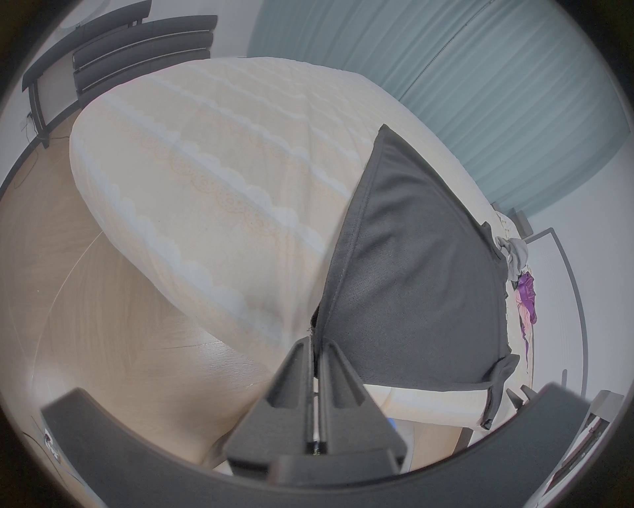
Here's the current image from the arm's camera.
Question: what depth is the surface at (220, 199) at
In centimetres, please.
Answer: 11.8 centimetres.

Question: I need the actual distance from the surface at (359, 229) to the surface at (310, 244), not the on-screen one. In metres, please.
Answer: 0.054 metres.

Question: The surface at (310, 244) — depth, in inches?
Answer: 5.4 inches.

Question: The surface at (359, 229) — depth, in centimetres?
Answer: 16.2 centimetres.

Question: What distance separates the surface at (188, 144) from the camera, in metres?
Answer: 0.120 metres.

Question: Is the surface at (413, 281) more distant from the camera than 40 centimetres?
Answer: No.

